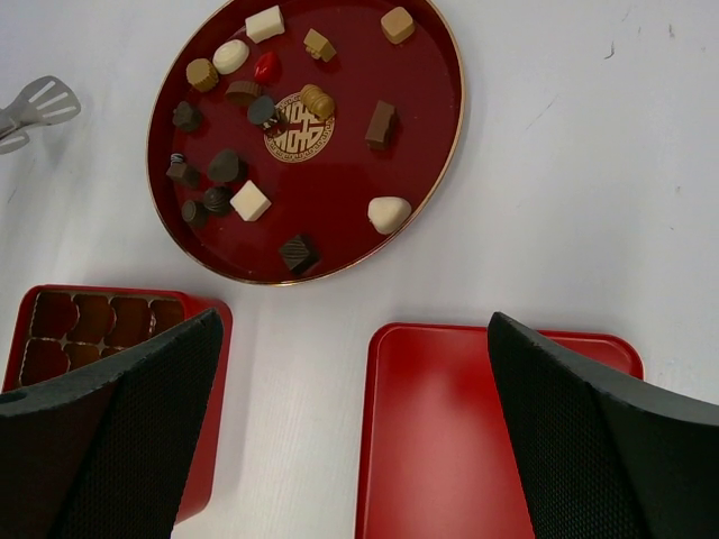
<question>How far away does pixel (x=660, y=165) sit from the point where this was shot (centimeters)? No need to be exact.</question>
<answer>It's roughly 31 cm from the lens.</answer>
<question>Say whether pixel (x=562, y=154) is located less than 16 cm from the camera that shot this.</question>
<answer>no</answer>
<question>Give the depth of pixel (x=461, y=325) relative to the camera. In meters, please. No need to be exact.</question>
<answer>I'd say 0.32 m.</answer>
